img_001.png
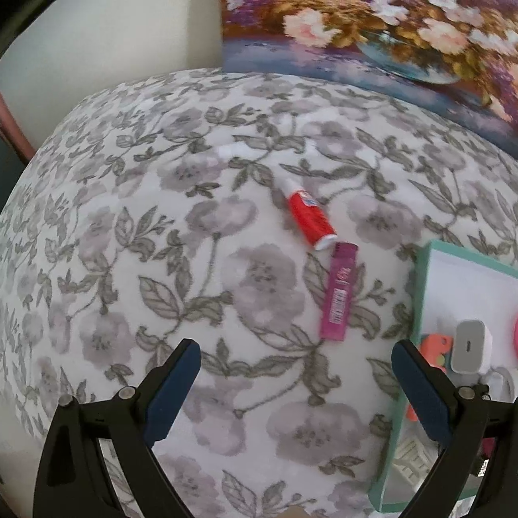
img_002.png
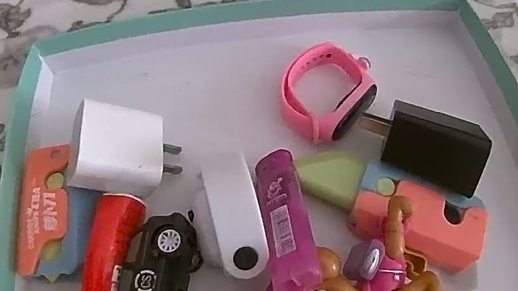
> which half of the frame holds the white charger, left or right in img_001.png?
Right
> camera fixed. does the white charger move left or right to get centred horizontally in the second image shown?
Right
